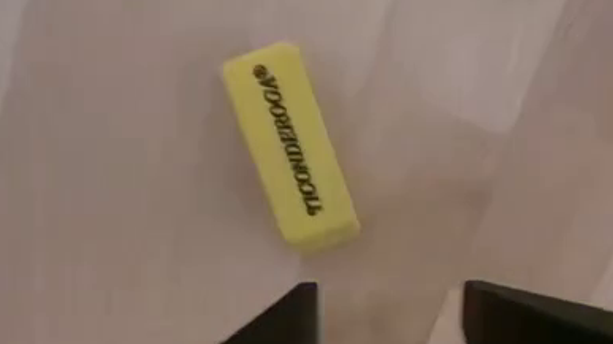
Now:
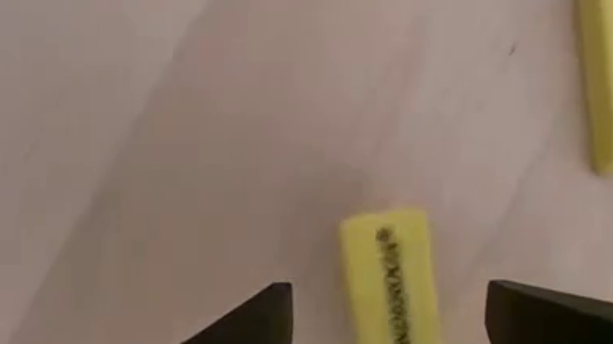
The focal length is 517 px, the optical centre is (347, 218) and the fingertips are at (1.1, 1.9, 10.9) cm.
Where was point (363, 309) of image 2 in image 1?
[255, 144]
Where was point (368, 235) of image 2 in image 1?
[247, 75]
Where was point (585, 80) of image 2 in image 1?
out of view
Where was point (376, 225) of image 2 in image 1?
[252, 65]
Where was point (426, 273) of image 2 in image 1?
[308, 100]
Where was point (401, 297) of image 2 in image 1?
[290, 125]
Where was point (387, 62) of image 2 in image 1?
out of view
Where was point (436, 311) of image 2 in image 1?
[326, 135]
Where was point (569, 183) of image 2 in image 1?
out of view
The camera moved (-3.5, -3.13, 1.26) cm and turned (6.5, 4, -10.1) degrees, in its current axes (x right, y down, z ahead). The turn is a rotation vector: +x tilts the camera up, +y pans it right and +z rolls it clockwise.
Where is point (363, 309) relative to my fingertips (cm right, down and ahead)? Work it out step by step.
Match in image 1: (255, 144)
Lens distortion: small
With the camera's turn undone = (255, 144) rotated by (-6.5, -4, 10.1) degrees = (228, 184)
Parallax in x = 228 − 363 = -135 px
Pixels from centre = 228 − 347 = -119 px
Depth = (focal length × move right − pixels from centre × move ahead) ÷ parallax = (517 × (-3.5) − (-119) × 1.26) ÷ (-135) = (-1809.5 − (-149.94)) ÷ (-135) = -1659.56 ÷ (-135) = 12.3 cm
Right of the camera = (x − centre x) × depth ÷ focal length = (363 − 347) × 12.3 ÷ 517 = 0.4 cm
Down from the camera = (y − centre y) × depth ÷ focal length = (309 − 218) × 12.3 ÷ 517 = 2.2 cm
From the fingertips = (right, down, depth) − fingertips = (0.4, 2.2, 12.3) − (1.1, 1.9, 10.9) = (-0.7, 0.3, 1.4) cm
Between the fingers? maybe
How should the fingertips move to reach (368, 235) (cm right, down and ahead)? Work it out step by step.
Match in image 1: (247, 75)
Lens distortion: small
With the camera's turn undone = (247, 75) rotated by (-6.5, -4, 10.1) degrees = (234, 117)
Parallax in x = 234 − 368 = -134 px
Pixels from centre = 234 − 347 = -113 px
Depth = (focal length × move right − pixels from centre × move ahead) ÷ parallax = (517 × (-3.5) − (-113) × 1.26) ÷ (-134) = (-1809.5 − (-142.38)) ÷ (-134) = -1667.12 ÷ (-134) = 12.4 cm
Right of the camera = (x − centre x) × depth ÷ focal length = (368 − 347) × 12.4 ÷ 517 = 0.5 cm
Down from the camera = (y − centre y) × depth ÷ focal length = (235 − 218) × 12.4 ÷ 517 = 0.4 cm
From the fingertips = (right, down, depth) − fingertips = (0.5, 0.4, 12.4) − (1.1, 1.9, 10.9) = (-0.6, -1.5, 1.5) cm
Between the fingers? no
